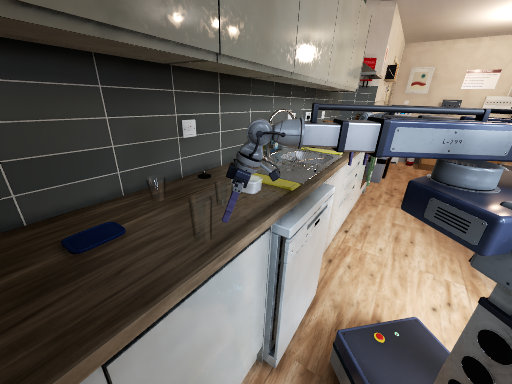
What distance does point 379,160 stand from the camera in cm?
383.3

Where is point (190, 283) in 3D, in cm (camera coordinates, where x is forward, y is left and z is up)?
(52.9, 15.6, -21.8)

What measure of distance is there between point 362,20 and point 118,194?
2.569 meters

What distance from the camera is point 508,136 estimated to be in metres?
0.499

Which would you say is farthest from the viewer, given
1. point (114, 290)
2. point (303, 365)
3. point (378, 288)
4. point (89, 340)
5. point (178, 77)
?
point (378, 288)

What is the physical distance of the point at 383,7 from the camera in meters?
2.878

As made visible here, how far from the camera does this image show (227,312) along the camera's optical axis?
74.7cm

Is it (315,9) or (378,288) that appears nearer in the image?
(315,9)

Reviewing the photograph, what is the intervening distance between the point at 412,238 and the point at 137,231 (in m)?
2.667

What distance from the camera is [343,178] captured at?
1.832 meters

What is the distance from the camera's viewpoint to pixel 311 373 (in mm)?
1164

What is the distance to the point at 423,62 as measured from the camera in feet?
15.564

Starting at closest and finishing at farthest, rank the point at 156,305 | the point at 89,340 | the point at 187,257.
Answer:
1. the point at 89,340
2. the point at 156,305
3. the point at 187,257

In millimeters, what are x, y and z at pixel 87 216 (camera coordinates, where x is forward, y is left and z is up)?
(775, 588, -86)

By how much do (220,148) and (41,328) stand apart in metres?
1.111

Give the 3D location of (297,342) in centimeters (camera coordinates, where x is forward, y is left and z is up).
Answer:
(131.1, -24.5, -88.9)

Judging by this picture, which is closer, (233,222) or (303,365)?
(233,222)

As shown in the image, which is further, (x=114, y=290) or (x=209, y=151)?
(x=209, y=151)

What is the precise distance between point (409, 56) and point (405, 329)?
5.815 m

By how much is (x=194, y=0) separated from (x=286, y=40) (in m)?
0.602

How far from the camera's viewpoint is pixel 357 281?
69.84 inches

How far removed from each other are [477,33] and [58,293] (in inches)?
253.03

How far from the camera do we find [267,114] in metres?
1.716
